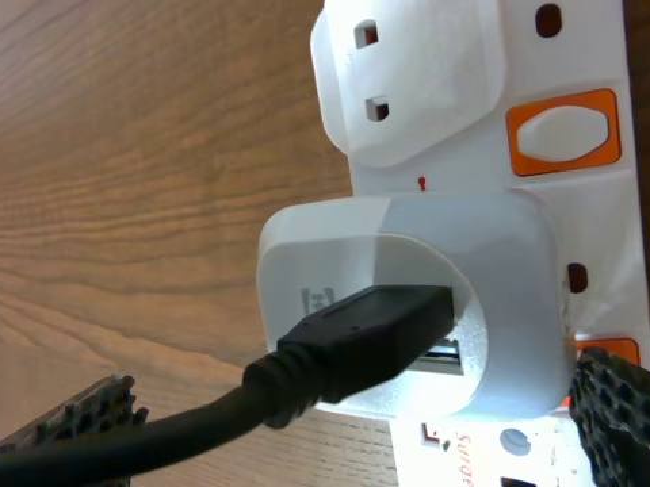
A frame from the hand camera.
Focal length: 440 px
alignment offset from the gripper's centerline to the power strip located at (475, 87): 1.2 inches to the right, 2.4 inches up.
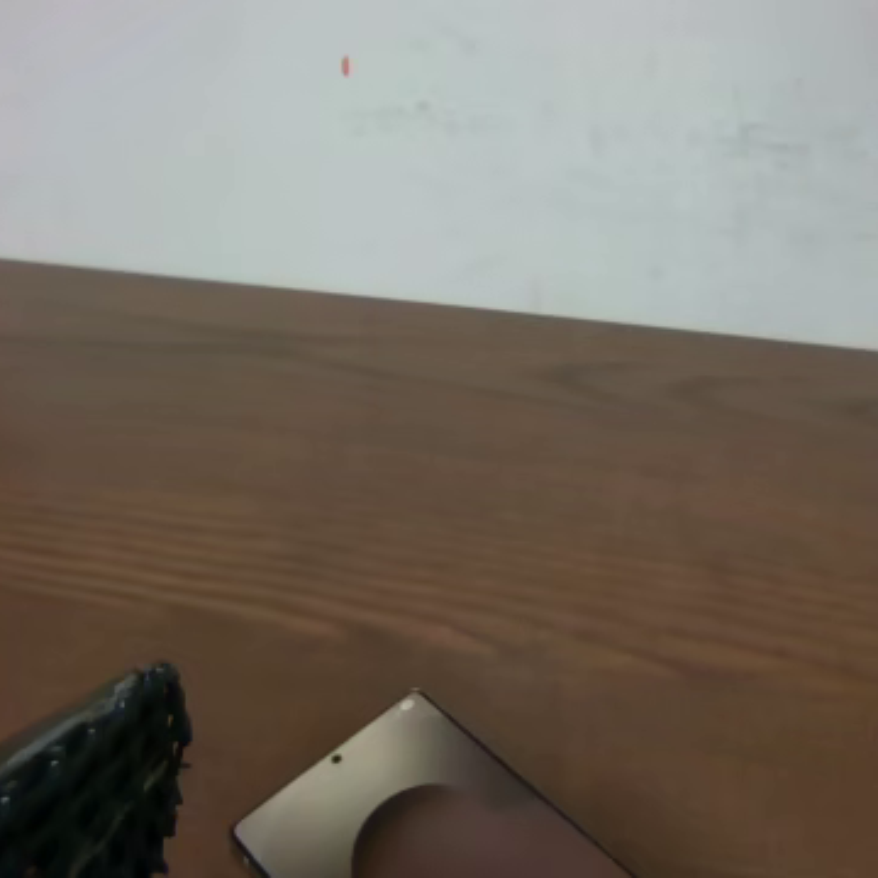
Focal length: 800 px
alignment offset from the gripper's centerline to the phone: 1.8 inches to the left, 5.6 inches down.
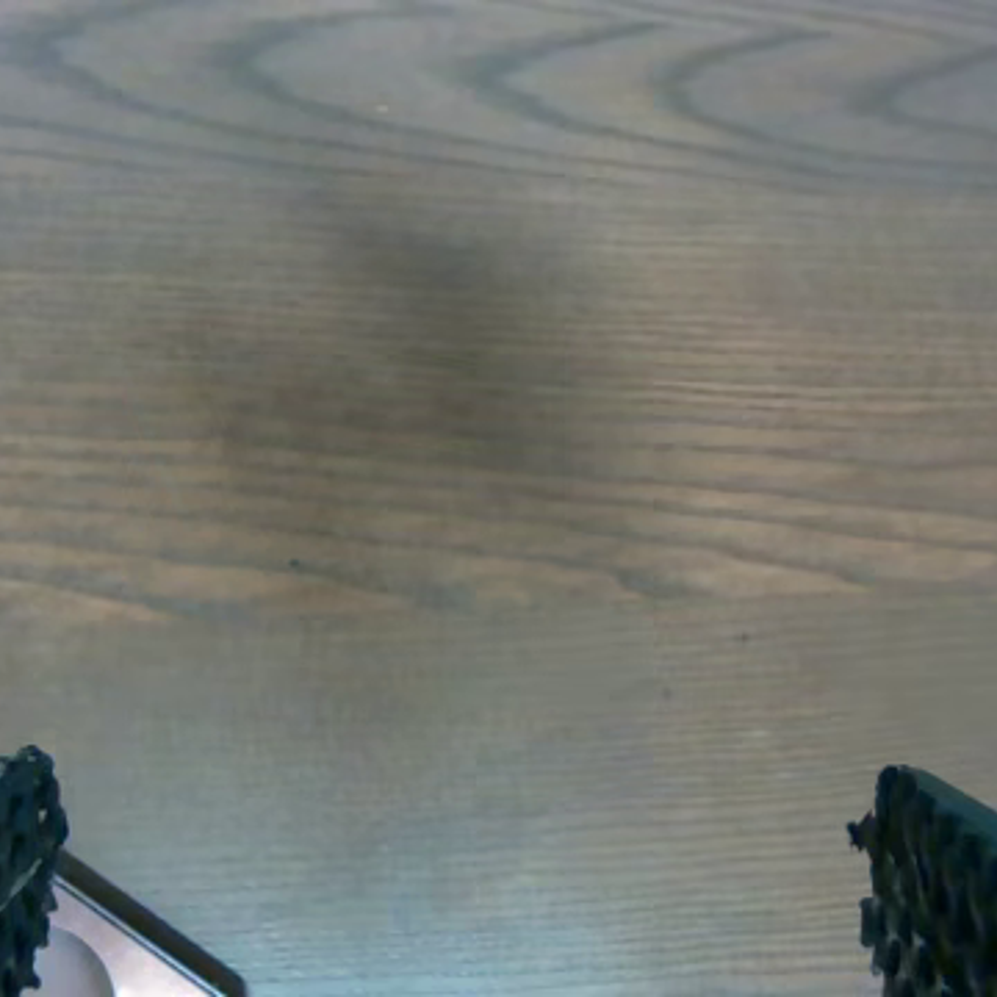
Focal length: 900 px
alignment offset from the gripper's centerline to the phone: 4.4 inches to the left, 6.9 inches down.
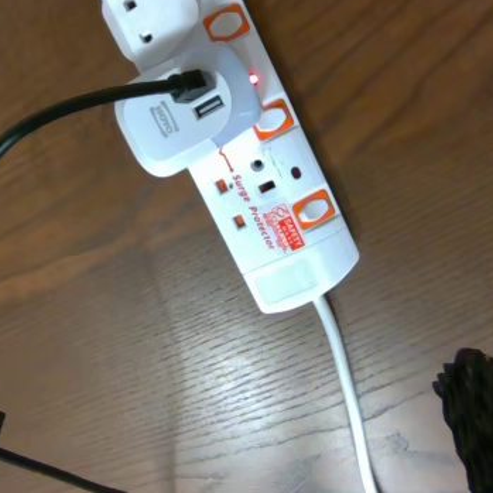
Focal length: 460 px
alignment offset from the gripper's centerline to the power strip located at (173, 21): 0.6 inches to the left, 2.9 inches up.
